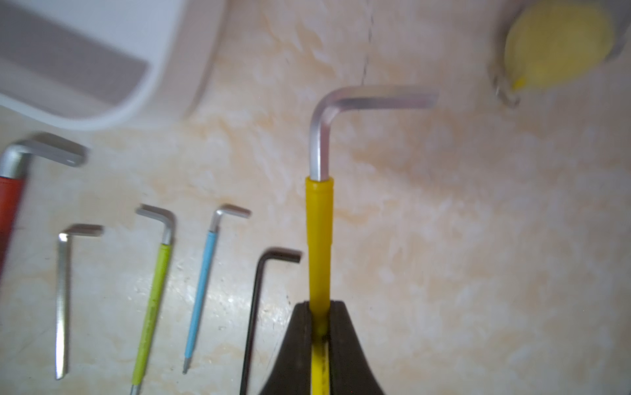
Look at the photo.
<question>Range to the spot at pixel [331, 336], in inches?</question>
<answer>2.9</answer>
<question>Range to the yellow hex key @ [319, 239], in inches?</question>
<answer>2.9</answer>
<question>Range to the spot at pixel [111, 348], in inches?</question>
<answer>7.7</answer>
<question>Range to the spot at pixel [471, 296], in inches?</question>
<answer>8.1</answer>
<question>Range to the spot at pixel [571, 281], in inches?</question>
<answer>8.2</answer>
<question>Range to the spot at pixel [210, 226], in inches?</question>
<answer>7.5</answer>
